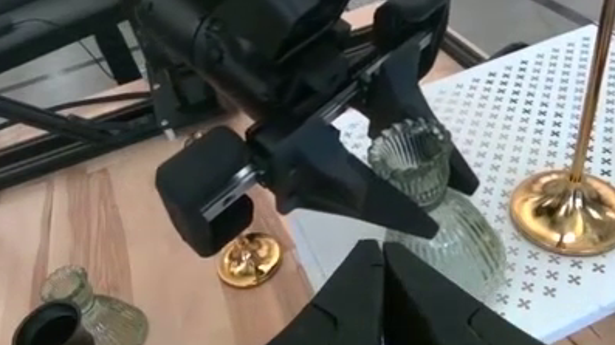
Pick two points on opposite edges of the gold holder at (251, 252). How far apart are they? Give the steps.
True size ≈ 6.1 cm
Edge pixels: (222, 260), (281, 260)
Size in pixels = 281 - 222 = 59 px
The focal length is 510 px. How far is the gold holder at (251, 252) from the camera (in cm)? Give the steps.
Depth = focal length * true size / size in pixels = 510 * 6.1 / 59 = 52.7 cm
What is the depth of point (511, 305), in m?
0.27
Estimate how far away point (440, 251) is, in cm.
24.4
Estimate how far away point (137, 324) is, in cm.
47.0
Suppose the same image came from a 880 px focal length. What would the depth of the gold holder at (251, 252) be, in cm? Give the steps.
Depth = focal length * true size / size in pixels = 880 * 6.1 / 59 = 91.0 cm
